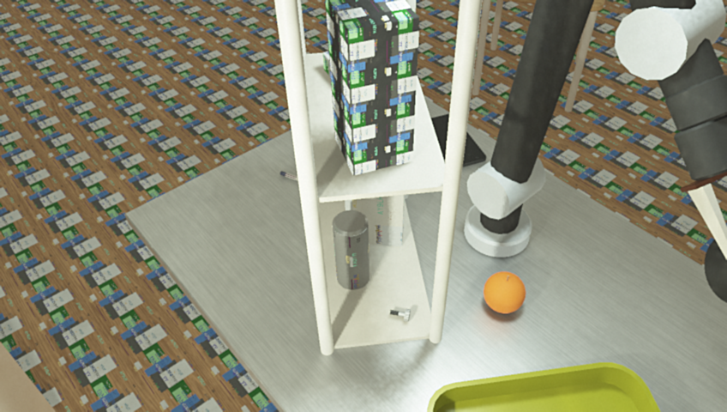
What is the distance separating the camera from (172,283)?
188.7 centimetres

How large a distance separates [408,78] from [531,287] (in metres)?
0.479

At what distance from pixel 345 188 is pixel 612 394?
0.478 m

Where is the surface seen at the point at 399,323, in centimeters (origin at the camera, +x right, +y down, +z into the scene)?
(5.4, 17.7, 92.6)

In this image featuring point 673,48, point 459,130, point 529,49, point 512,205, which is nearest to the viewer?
point 459,130

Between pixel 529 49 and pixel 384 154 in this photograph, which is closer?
pixel 384 154

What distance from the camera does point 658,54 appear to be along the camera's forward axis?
2.263 feet

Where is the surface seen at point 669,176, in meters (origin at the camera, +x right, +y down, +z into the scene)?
(1.093, -0.105, 2.180)

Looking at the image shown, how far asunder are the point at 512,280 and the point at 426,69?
1.939 meters

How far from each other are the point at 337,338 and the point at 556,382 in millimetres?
315

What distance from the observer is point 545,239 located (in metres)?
1.049

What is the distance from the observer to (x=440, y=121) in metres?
1.279

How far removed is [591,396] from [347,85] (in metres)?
0.547

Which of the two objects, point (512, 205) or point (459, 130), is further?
point (512, 205)

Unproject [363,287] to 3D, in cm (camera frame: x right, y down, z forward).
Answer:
(-0.1, 13.1, 97.5)

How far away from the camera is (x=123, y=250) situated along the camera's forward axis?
6.529ft

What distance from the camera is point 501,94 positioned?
2.562m

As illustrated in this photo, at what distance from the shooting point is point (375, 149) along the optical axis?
697 mm

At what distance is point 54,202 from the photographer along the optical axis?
7.075 ft

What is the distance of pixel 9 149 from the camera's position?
7.796 feet

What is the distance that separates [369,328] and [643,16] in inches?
21.74

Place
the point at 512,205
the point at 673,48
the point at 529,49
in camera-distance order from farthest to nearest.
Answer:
the point at 512,205
the point at 529,49
the point at 673,48
